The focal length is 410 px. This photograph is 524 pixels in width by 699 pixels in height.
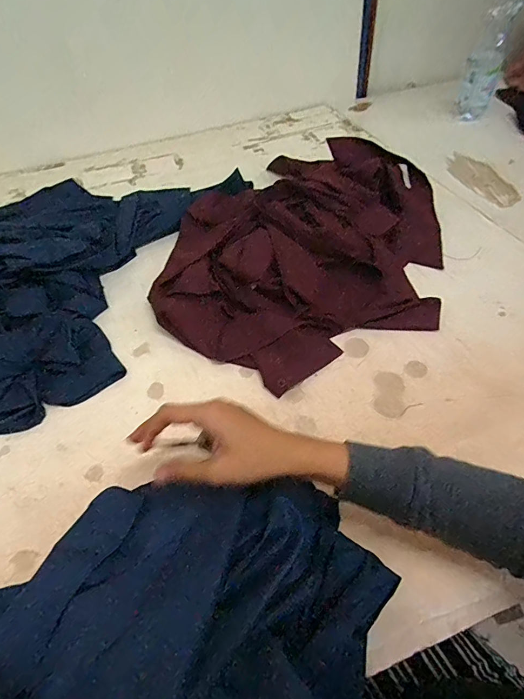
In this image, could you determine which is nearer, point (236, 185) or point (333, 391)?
point (333, 391)

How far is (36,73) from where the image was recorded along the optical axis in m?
0.998

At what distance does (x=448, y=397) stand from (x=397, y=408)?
0.072 m

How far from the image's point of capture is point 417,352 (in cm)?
58.0

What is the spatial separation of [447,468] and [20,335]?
1.890ft

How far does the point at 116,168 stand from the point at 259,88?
0.617 meters

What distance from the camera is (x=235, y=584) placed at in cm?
37.2

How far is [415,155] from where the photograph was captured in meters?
1.466

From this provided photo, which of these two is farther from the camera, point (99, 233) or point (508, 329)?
point (99, 233)

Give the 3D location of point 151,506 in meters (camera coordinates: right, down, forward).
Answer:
(-0.110, 0.156, 0.407)

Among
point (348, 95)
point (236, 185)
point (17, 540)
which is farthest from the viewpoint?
point (348, 95)

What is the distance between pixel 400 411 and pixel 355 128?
2.834 ft

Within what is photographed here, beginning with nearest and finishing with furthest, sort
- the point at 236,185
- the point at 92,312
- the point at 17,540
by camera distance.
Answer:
1. the point at 17,540
2. the point at 92,312
3. the point at 236,185

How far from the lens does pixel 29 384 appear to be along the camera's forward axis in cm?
56.9

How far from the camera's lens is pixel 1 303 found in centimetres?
61.1

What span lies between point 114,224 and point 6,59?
0.583m

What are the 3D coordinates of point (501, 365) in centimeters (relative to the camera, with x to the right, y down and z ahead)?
(32.7, 2.1, 56.1)

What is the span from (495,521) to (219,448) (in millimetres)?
239

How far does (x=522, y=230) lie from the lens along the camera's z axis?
0.759 metres

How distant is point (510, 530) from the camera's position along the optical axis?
1.113ft

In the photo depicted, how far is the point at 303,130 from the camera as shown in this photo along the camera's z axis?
1111 mm

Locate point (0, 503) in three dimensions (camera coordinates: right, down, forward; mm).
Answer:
(-301, 177, 471)
